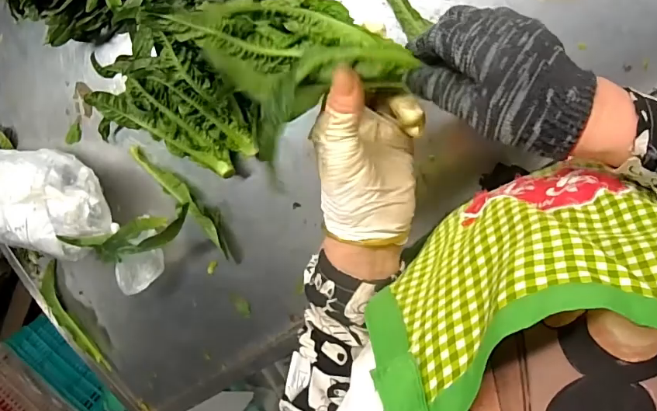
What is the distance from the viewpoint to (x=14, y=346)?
116.9 centimetres

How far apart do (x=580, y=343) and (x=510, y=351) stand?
3.5 centimetres

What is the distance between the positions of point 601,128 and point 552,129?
0.106ft

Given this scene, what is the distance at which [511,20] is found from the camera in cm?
26.3

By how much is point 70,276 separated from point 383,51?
53.3 centimetres

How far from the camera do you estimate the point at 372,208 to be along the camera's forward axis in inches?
12.20

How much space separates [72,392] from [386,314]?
1373mm

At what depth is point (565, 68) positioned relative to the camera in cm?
26.5

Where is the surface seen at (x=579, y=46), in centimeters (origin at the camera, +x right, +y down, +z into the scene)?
(24.6, -16.2, 40.7)

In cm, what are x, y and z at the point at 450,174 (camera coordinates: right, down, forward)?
(13.8, -3.6, 52.6)

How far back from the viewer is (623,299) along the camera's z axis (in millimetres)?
155

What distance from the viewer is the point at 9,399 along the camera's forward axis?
1.091 meters

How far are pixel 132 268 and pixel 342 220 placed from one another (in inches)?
12.14

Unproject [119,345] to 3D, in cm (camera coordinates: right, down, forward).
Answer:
(-29.7, 19.1, 60.3)

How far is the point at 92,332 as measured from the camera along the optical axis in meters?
0.603

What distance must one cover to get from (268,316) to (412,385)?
1.164 ft

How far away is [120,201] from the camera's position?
54.6 cm

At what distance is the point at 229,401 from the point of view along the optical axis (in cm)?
107.5
